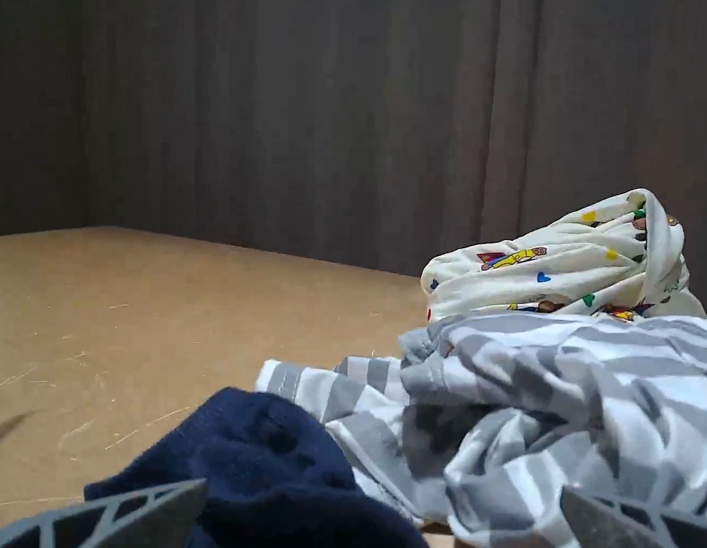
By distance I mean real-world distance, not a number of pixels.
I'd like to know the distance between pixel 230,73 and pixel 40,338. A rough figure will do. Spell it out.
one hundred twenty-nine centimetres
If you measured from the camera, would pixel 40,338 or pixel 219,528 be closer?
pixel 219,528
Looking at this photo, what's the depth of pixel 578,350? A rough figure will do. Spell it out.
sixteen centimetres
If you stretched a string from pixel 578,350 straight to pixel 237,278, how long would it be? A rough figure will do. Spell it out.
fifty-two centimetres
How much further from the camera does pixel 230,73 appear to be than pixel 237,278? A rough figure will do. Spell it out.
eighty-nine centimetres
